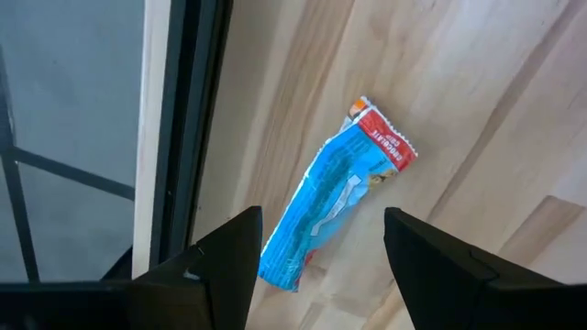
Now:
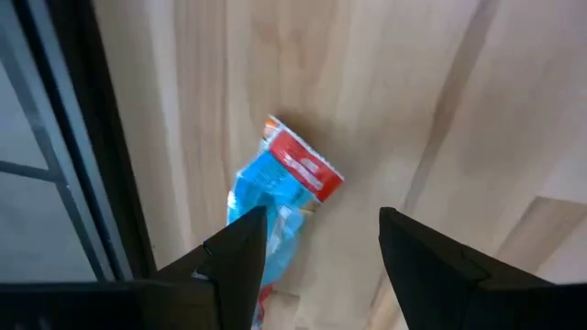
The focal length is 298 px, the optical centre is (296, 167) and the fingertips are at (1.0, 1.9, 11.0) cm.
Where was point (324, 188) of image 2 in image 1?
[403, 160]
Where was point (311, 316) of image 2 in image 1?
[331, 291]
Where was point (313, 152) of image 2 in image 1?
[395, 131]
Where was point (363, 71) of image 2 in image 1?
[446, 74]
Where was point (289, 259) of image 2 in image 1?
[337, 228]
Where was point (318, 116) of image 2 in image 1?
[400, 105]
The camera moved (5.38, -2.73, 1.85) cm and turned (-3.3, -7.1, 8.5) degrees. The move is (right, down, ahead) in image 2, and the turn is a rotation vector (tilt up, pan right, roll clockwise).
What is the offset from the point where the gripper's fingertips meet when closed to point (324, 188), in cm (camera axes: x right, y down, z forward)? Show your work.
Same point in image 1: (403, 160)
Lens distortion: small
With the camera's turn undone = (403, 160) rotated by (3.3, 7.1, -8.5) degrees = (444, 122)
Parallax in x = 444 - 324 = 120 px
Pixels from centre = 444 - 296 = 148 px
Depth = (focal length * move right - pixels from centre * move ahead) / parallax = (298 * 5.38 - 148 * 1.85) / 120 = (1603.24 - 273.8) / 120 = 1329.44 / 120 = 11.1 cm
Right of the camera = (x - centre x) * depth / focal length = (324 - 296) * 11.1 / 298 = 1.0 cm
Down from the camera = (y - centre y) * depth / focal length = (188 - 167) * 11.1 / 298 = 0.8 cm
From the fingertips = (right, down, depth) - fingertips = (1.0, 0.8, 11.1) - (1.0, 1.9, 11.0) = (0.0, -1.1, 0.1) cm
Would closing now pinch that exact spot? maybe
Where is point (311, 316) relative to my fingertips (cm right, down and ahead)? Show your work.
Same point in image 1: (331, 291)
Lens distortion: small
With the camera's turn undone = (331, 291) rotated by (3.3, 7.1, -8.5) degrees = (385, 265)
Parallax in x = 385 - 311 = 74 px
Pixels from centre = 385 - 296 = 89 px
Depth = (focal length * move right - pixels from centre * move ahead) / parallax = (298 * 5.38 - 89 * 1.85) / 74 = (1603.24 - 164.65) / 74 = 1438.59 / 74 = 19.4 cm
Right of the camera = (x - centre x) * depth / focal length = (311 - 296) * 19.4 / 298 = 1.0 cm
Down from the camera = (y - centre y) * depth / focal length = (316 - 167) * 19.4 / 298 = 9.7 cm
From the fingertips = (right, down, depth) - fingertips = (1.0, 9.7, 19.4) - (1.0, 1.9, 11.0) = (0.0, 7.8, 8.4) cm
Would closing now pinch that exact spot? no
